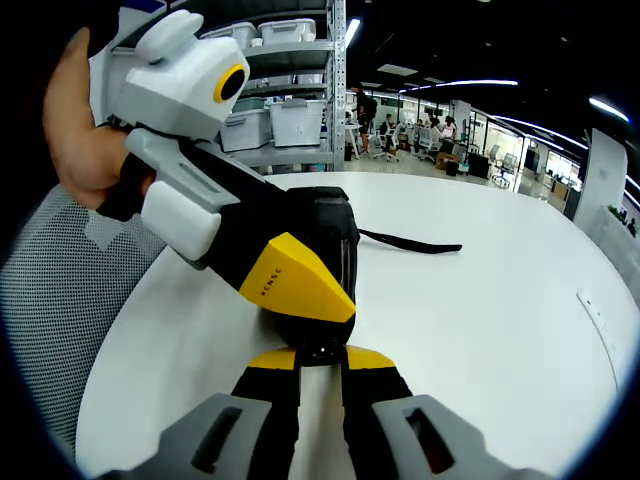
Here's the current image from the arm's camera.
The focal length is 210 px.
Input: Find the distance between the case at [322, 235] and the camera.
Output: 4.0 inches.
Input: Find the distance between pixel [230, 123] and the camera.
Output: 37.1 inches.
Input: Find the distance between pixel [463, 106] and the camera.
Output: 152.0 inches.
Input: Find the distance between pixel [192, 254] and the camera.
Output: 2.5 inches.
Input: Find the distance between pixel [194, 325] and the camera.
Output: 5.3 inches.
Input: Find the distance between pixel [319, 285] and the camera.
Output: 3.0 inches.
